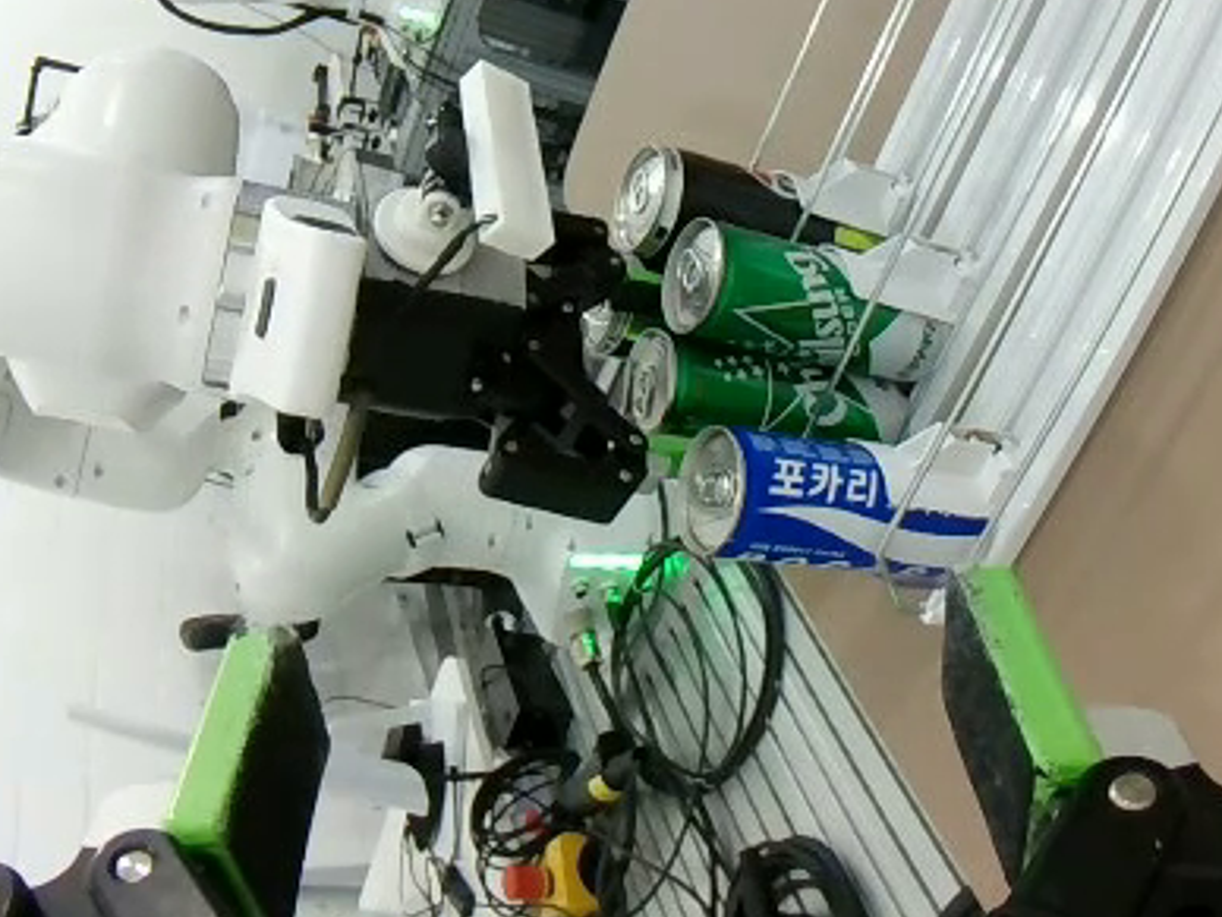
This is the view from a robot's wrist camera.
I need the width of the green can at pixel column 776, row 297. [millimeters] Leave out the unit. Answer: 50
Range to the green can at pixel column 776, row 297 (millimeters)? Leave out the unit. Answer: 491
